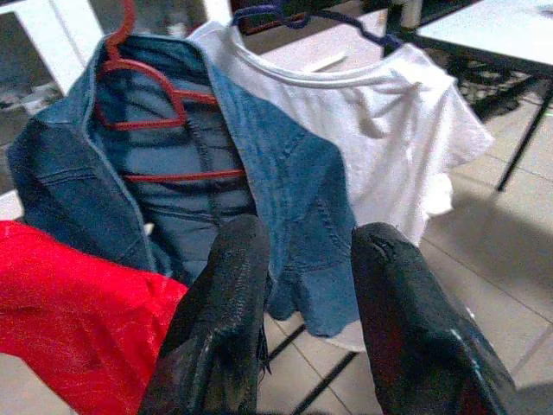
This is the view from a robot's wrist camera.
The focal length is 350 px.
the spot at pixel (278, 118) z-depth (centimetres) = 28.5
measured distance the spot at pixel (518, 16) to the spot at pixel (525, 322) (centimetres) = 75.5
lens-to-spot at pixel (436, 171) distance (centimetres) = 40.9
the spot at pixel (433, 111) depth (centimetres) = 37.5
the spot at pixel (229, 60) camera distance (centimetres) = 42.3
